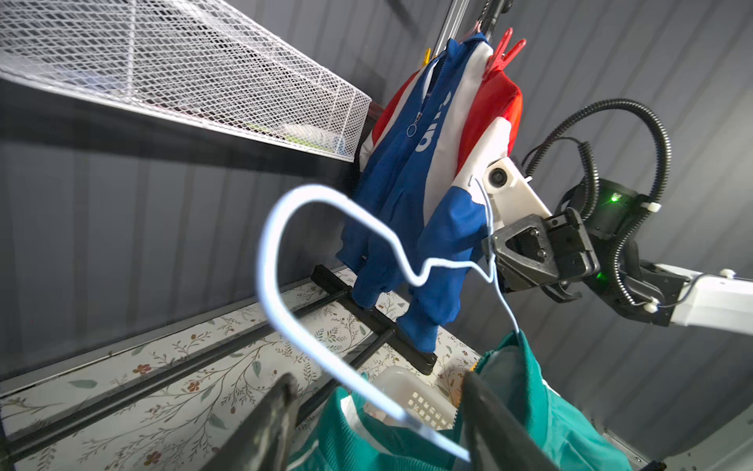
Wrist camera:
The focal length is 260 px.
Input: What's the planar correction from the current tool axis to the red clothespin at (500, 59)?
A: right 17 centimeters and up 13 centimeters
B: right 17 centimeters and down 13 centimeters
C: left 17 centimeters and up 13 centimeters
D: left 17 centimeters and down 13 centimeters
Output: A
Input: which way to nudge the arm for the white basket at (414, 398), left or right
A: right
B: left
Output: A
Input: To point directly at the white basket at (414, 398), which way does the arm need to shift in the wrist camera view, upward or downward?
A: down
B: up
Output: A
